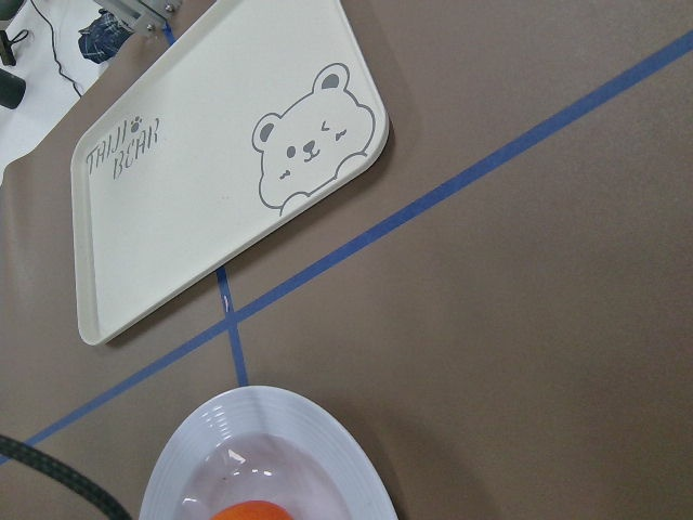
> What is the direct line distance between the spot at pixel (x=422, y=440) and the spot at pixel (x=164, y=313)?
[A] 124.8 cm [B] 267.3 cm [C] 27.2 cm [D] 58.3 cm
C
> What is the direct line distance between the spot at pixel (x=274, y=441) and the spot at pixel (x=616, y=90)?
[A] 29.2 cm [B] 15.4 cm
A
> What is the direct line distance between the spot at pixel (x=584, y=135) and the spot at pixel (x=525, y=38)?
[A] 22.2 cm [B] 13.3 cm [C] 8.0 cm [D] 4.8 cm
C
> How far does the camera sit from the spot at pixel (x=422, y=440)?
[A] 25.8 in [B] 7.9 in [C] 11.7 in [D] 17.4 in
C
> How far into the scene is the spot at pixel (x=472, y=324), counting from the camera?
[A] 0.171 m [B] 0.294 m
B
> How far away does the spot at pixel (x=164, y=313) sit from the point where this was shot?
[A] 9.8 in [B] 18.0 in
B
